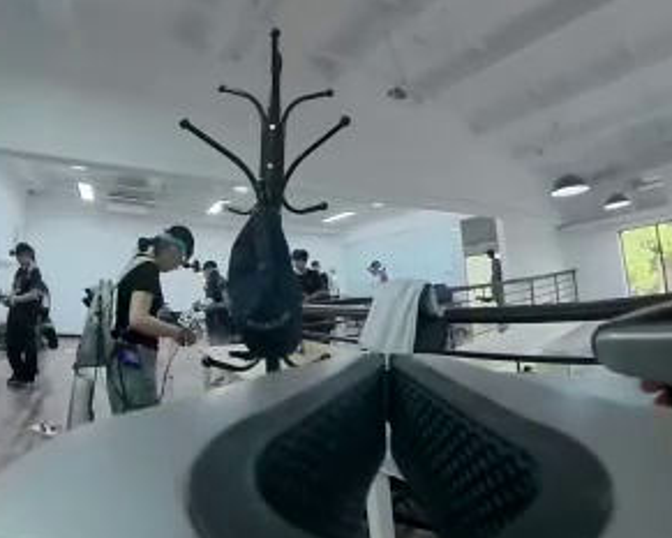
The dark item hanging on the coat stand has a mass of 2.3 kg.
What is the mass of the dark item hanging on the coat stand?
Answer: Its mass is 2.3 kg.
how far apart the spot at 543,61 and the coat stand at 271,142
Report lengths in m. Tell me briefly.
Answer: Just about 3.97 m.
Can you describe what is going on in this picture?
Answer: The view looks across a bright indoor room with white walls, a sloped ceiling and hanging lamps. Several people in dark clothes are standing around, and one nearer person is looking down at their hands. A dark coat stand with a dark item hanging on it stands near the middle, behind the gripper's fingers.
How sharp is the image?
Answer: Rather soft and slightly blurry.
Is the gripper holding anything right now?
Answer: No, nothing can be seen held between the gripper's fingers.
